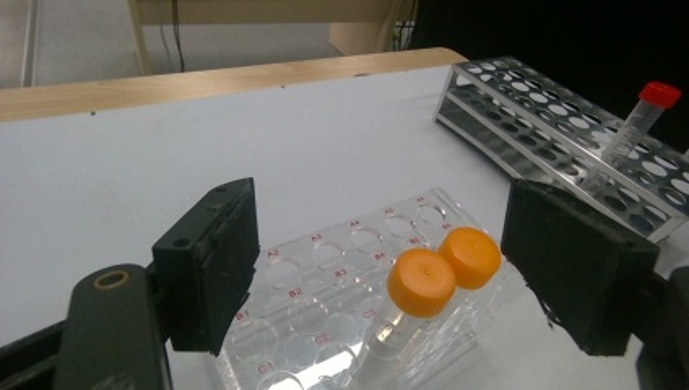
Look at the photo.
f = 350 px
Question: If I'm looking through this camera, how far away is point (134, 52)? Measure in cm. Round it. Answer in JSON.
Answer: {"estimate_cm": 186}

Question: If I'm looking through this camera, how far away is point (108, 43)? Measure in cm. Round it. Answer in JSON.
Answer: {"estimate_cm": 189}

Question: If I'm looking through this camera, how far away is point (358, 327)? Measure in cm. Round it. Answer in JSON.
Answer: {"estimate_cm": 15}

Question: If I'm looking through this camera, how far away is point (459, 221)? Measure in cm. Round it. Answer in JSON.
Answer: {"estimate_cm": 21}

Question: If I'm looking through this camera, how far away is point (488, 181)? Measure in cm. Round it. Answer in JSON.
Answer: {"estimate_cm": 36}

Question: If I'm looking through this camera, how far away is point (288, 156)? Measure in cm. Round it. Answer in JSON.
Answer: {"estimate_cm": 34}

